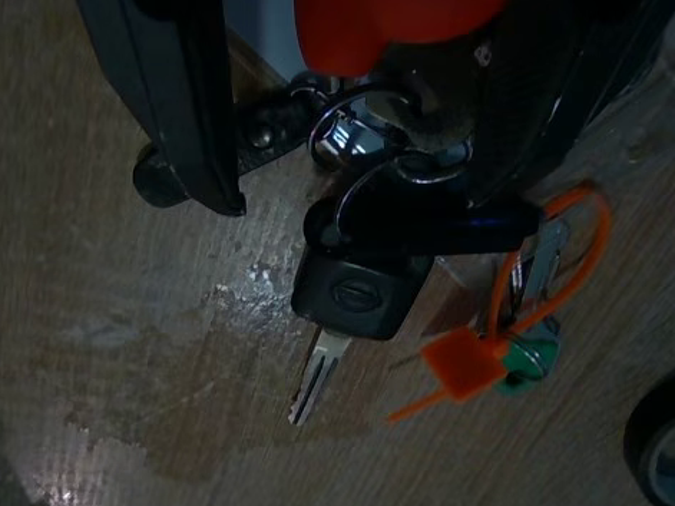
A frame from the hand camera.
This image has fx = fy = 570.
The surface at (115, 136) has a depth from the camera of 122 mm.
The distance from the camera to the surface at (198, 386) is 161 mm.
The real-world distance between the surface at (198, 386) and the surface at (247, 412) is approximately 17 mm.
By my estimate, the surface at (82, 187) is 128 mm from the camera.
